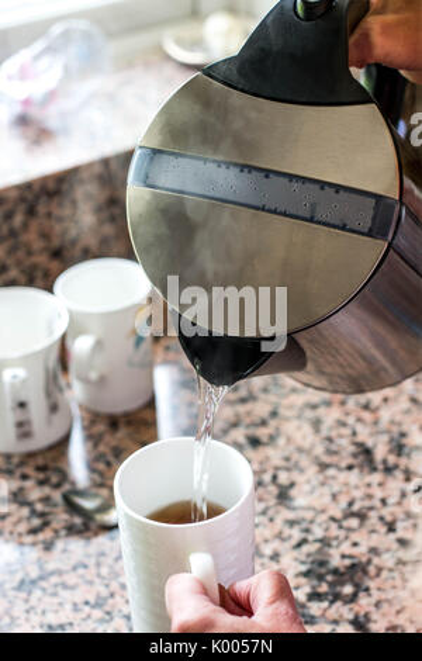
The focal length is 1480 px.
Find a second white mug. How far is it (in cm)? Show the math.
Location: (107, 334)
Opposite edges: (100, 259), (116, 412)
Size in pixels = sqrt((116 - 100)**2 + (412 - 259)**2) = 154 px
Actual size ~ 11.4 cm
Depth = focal length * actual size / size in pixels = 1480 * 11.4 / 154 = 109.6 cm
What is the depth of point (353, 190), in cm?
76.2
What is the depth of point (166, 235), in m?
0.785
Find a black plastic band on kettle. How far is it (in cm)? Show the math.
Location: (266, 191)
Opposite edges: (134, 163), (395, 220)
Size in pixels = sqrt((395 - 134)**2 + (220 - 163)**2) = 267 px
Actual size ~ 13.9 cm
Depth = focal length * actual size / size in pixels = 1480 * 13.9 / 267 = 77.0 cm
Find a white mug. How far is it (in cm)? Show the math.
Location: (182, 540)
Opposite edges: (151, 632), (213, 440)
Size in pixels = sqrt((213 - 151)**2 + (632 - 440)**2) = 202 px
Actual size ~ 11.5 cm
Depth = focal length * actual size / size in pixels = 1480 * 11.5 / 202 = 84.3 cm
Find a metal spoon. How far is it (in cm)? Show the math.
Location: (92, 507)
Opposite edges: (65, 491), (116, 521)
Size in pixels = sqrt((116 - 65)**2 + (521 - 491)**2) = 59 px
Actual size ~ 4.0 cm
Depth = focal length * actual size / size in pixels = 1480 * 4.0 / 59 = 100.3 cm
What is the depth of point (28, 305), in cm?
109.8
